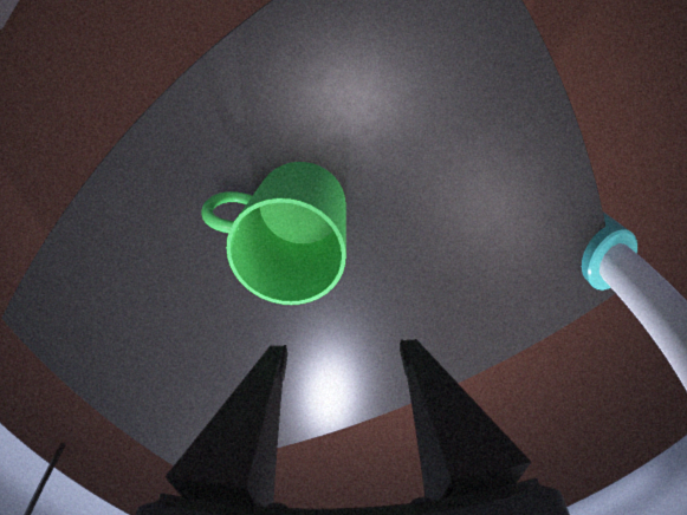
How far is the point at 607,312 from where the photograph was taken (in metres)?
1.236

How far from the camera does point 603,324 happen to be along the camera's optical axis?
1269 millimetres

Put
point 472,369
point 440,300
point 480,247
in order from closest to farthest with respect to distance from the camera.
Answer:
point 480,247 → point 440,300 → point 472,369

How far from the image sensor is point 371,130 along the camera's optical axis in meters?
0.315

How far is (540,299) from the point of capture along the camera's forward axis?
0.413 m

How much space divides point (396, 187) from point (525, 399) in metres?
1.647

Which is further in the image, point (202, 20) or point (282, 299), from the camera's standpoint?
point (202, 20)

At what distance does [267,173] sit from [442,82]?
0.630 ft

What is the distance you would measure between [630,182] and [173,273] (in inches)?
54.92

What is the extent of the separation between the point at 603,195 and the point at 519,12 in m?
1.038

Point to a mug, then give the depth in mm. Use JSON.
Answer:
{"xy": [286, 234], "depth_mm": 365}

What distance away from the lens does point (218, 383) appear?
0.495m

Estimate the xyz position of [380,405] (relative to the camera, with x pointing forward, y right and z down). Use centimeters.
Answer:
(51.4, 5.9, 23.2)

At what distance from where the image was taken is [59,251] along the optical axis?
382mm

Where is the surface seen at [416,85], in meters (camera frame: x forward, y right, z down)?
(0.292, 0.069, -0.158)

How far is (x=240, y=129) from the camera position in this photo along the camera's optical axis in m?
0.313

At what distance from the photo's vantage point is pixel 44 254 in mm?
385

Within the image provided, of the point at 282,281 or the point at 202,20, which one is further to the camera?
the point at 202,20
